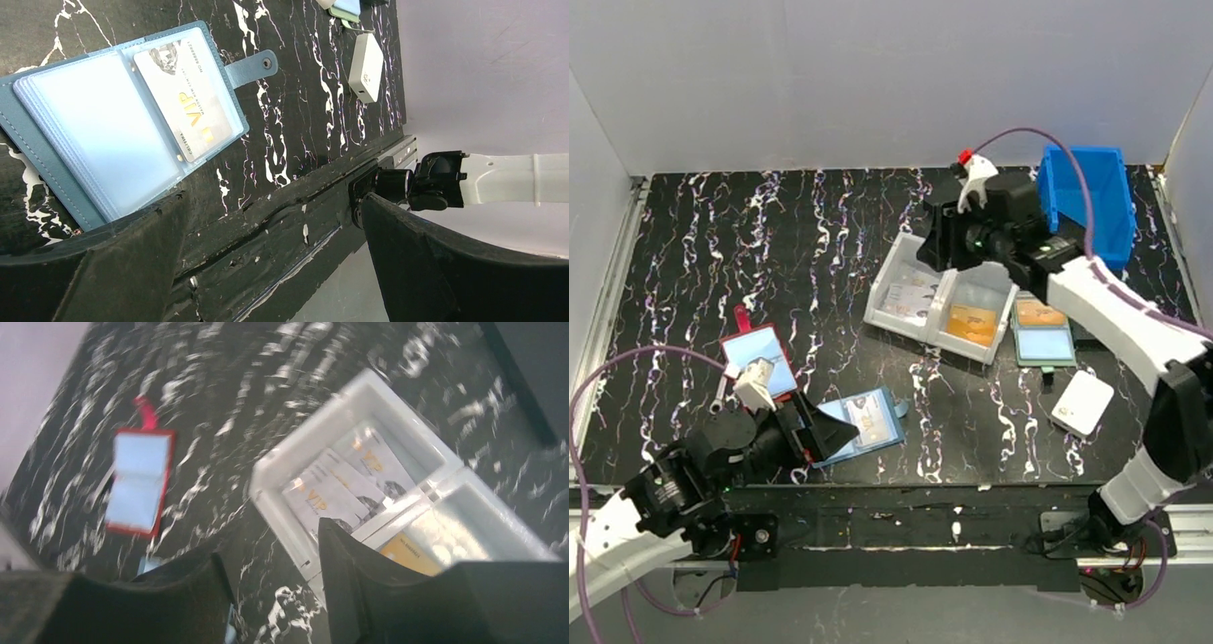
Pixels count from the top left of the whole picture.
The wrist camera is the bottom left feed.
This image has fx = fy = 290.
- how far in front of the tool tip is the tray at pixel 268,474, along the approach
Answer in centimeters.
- Estimated 13 centimeters.
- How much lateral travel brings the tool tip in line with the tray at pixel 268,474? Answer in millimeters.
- Should be 14 millimeters left.
